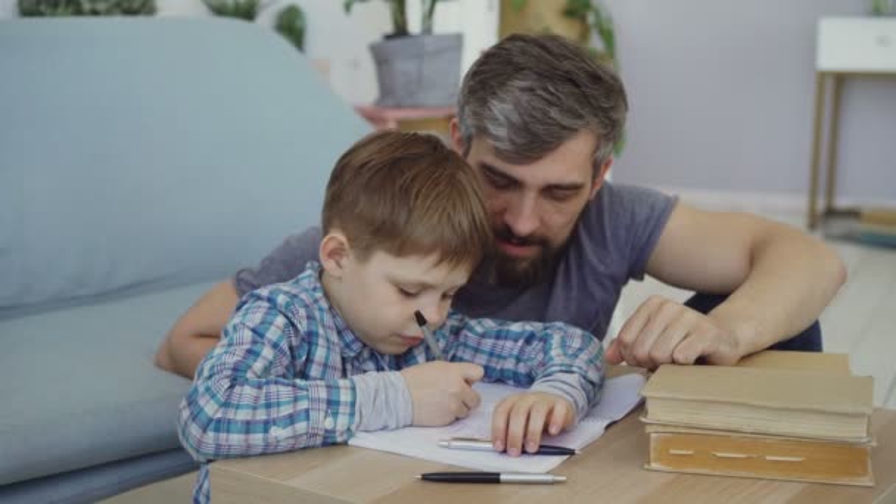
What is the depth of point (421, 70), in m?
3.93
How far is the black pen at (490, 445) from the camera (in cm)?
112.3
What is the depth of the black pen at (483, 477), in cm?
104.8
